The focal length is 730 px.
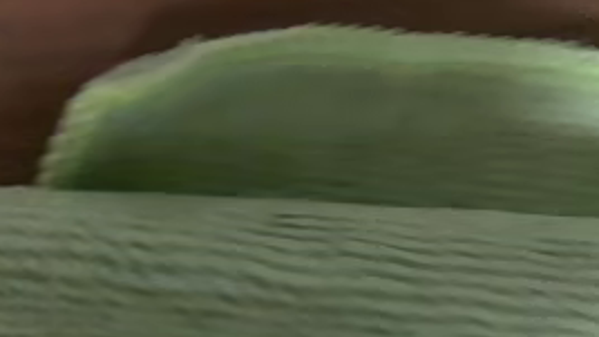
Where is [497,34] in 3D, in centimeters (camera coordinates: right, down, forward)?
(2.8, -1.9, 10.9)

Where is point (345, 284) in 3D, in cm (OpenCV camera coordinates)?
(0.5, 1.4, 8.7)

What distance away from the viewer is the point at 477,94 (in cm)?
9.1

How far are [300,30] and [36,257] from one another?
4.5cm

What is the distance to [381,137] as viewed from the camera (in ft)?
0.296

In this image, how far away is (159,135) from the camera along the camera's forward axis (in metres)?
0.088

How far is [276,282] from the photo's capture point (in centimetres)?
8.5

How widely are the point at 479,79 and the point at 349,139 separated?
1.7 cm

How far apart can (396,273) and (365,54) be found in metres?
0.026

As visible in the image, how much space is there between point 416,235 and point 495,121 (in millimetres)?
17

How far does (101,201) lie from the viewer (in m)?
0.082

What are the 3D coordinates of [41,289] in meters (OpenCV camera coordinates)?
(-0.030, 0.014, 0.081)

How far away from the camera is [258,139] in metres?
0.089

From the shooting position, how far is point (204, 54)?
9.1cm

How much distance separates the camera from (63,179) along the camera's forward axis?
0.087 meters

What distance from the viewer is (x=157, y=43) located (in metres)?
0.100

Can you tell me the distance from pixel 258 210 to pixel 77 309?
24 mm

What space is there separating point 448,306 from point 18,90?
6.3cm
